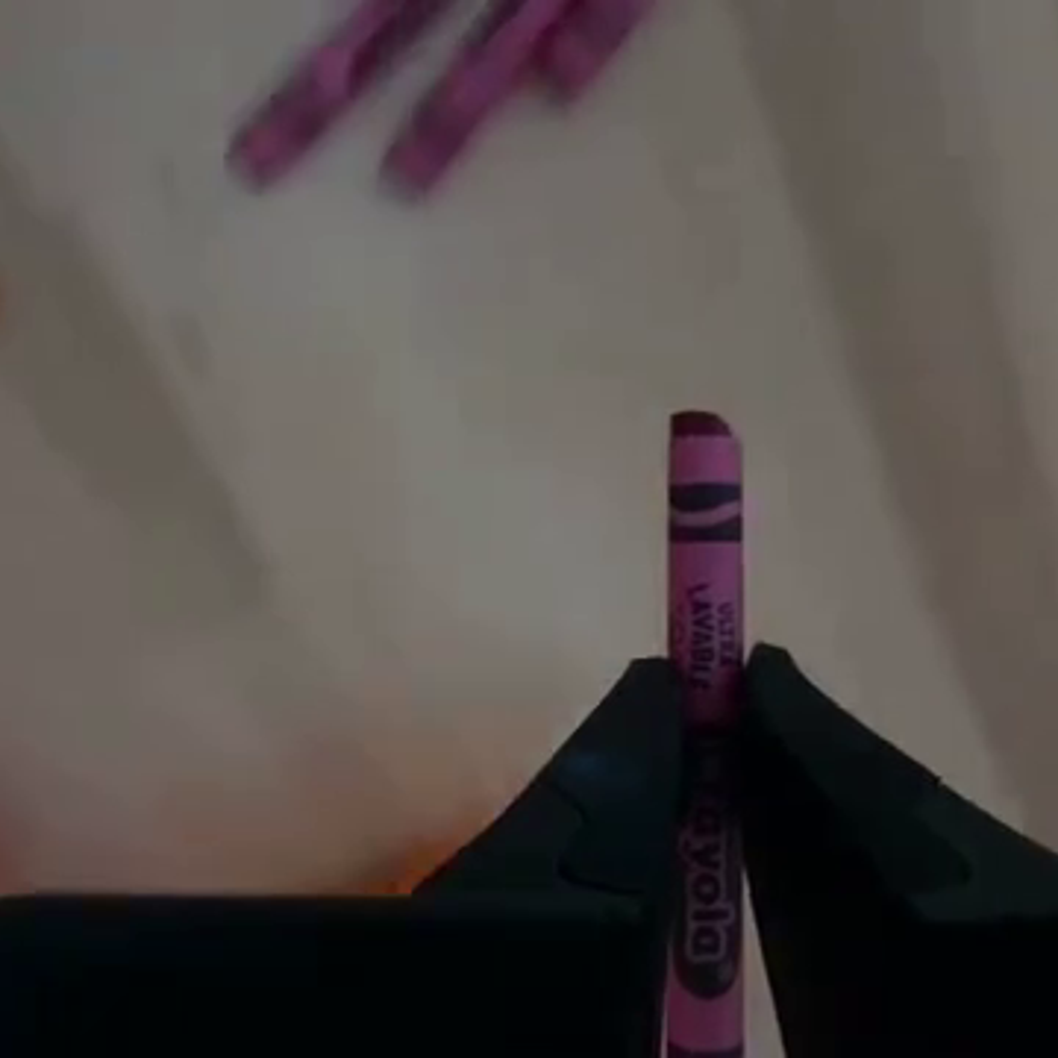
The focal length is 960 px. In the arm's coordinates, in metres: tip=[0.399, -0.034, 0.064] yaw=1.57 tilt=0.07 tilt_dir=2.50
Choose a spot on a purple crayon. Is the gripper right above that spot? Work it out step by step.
Purple crayon: pixel (498, 54)
Going straight down, the gripper lands at: (654, 524)
Offset right in the picture ≈ -0.025 m
Offset up in the picture ≈ 0.076 m
Picture right, in the arm's axes = (cos(yaw), sin(yaw)) = (cos(1.57), sin(1.57)) = (0.001, 1.000)
Picture up, in the arm's axes = (-sin(yaw), cos(yaw)) = (-1.000, 0.001)
Move = offset right × picture right + offset up × picture up = -0.025 × (0.001, 1.000) + 0.076 × (-1.000, 0.001) = (-0.076, -0.025) m
New position = tip + move = (0.399, -0.034) + (-0.076, -0.025) = (0.323, -0.059) m
Distance to move = √((-0.076)² + (-0.025)²) = 0.080 m
Lined up (within 0.02 m)? 0.080 ≥ 0.02, so no
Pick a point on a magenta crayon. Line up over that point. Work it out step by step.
Magenta crayon: pixel (706, 454)
Going straight down, the gripper lands at: (654, 524)
Offset right in the picture ≈ -0.001 m
Offset up in the picture ≈ 0.029 m
Picture right, in the arm's axes = (cos(yaw), sin(yaw)) = (cos(1.57), sin(1.57)) = (0.001, 1.000)
Picture up, in the arm's axes = (-sin(yaw), cos(yaw)) = (-1.000, 0.001)
Move = offset right × picture right + offset up × picture up = -0.001 × (0.001, 1.000) + 0.029 × (-1.000, 0.001) = (-0.029, -0.001) m
New position = tip + move = (0.399, -0.034) + (-0.029, -0.001) = (0.370, -0.035) m
Distance to move = √((-0.029)² + (-0.001)²) = 0.029 m
Already lined up (within 0.02 m)? 0.029 ≥ 0.02, so no
